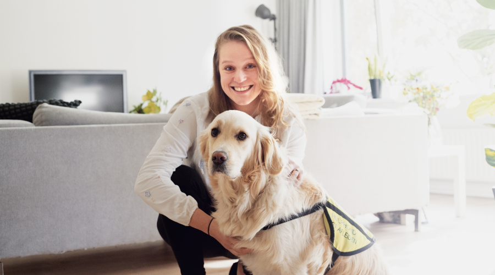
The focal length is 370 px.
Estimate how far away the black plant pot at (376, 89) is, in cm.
511.7
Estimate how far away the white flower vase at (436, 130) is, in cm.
327.0
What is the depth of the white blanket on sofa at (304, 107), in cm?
234.0
